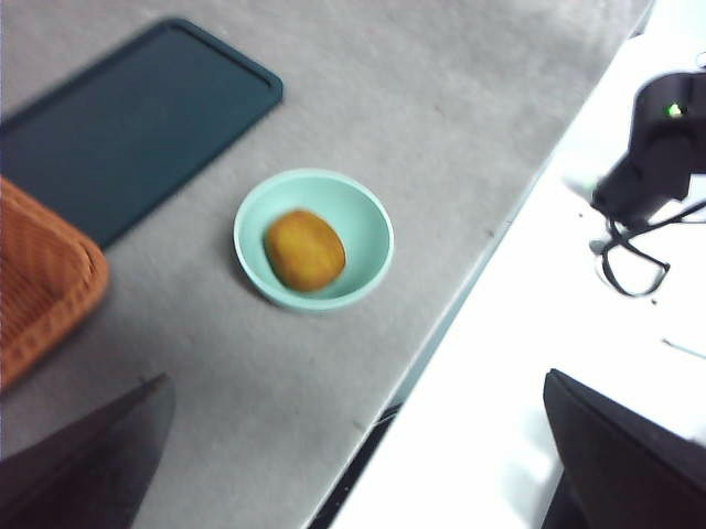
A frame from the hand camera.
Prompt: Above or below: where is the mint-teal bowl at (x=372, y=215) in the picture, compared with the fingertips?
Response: above

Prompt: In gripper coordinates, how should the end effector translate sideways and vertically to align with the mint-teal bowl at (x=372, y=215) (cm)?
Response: right: 0.8 / down: 3.6

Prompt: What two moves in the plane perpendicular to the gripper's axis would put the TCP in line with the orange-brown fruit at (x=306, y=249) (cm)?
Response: left: 4.4 / down: 5.3

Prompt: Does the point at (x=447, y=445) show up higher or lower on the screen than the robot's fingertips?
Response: lower

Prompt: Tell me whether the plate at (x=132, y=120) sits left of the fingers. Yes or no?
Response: yes

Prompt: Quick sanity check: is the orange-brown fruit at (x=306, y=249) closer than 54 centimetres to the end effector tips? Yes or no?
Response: yes

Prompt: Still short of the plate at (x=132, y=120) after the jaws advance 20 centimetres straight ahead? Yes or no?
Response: yes

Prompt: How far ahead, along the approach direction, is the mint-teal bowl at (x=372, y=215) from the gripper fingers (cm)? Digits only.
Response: 30.0

